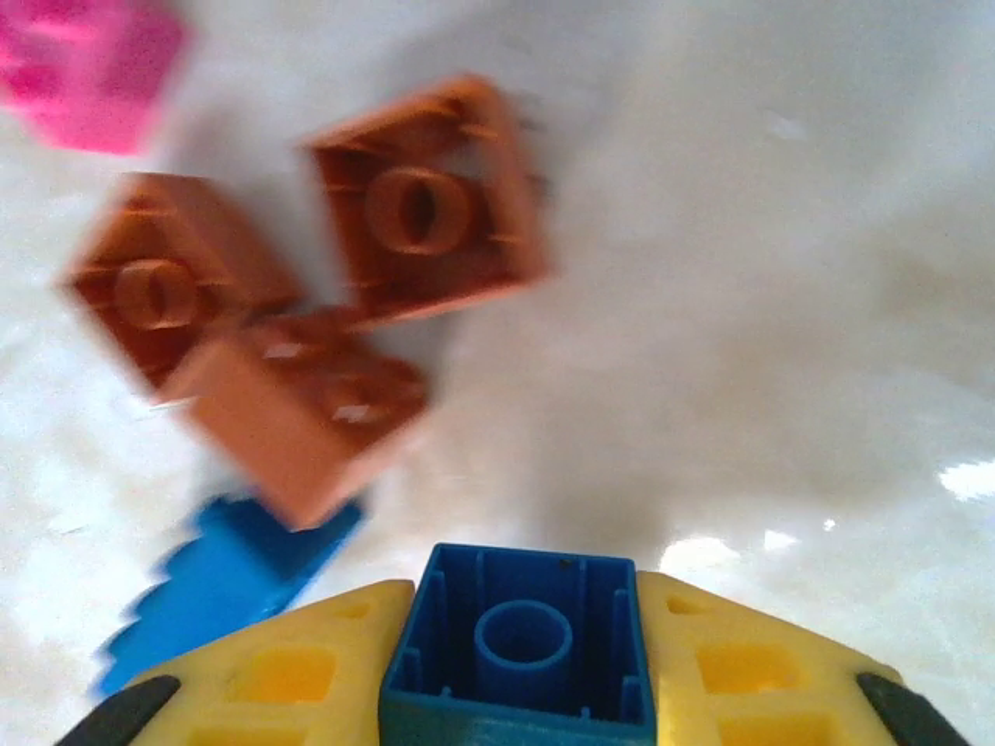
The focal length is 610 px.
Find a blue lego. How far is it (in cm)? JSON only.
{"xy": [506, 669], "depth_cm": 7.6}
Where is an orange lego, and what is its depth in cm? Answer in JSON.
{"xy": [429, 195], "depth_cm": 10.1}
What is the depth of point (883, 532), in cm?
10.6
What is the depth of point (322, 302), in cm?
12.9
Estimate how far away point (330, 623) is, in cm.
7.5
